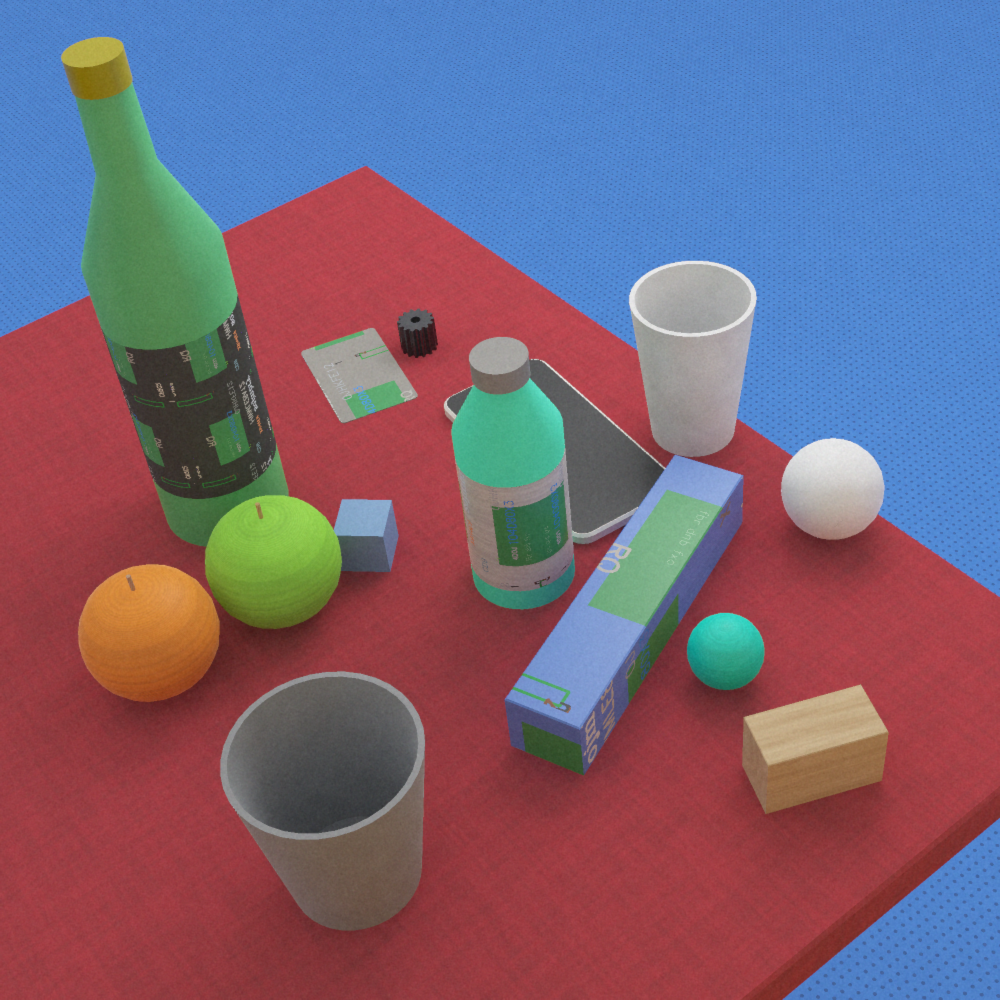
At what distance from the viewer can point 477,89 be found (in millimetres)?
2552

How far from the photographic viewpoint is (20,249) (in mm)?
2325

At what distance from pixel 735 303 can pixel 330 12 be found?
6.952 ft

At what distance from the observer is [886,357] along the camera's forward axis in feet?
6.405

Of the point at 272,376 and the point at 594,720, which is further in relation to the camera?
the point at 272,376

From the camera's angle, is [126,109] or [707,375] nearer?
[126,109]

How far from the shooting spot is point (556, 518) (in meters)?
0.812

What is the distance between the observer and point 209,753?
79.5 centimetres

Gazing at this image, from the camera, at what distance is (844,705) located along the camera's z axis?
73.1 centimetres

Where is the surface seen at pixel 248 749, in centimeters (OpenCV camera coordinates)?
(-11.5, 11.4, 69.1)

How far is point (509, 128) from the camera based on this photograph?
8.041 feet

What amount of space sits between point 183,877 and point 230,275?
12.40 inches

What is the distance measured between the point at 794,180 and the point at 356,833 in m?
1.811

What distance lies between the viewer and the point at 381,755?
2.367 ft

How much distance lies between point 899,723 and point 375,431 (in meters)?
0.380

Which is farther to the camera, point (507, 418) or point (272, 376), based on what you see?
point (272, 376)

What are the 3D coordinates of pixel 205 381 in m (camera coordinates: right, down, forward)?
(-0.160, -0.064, 0.824)
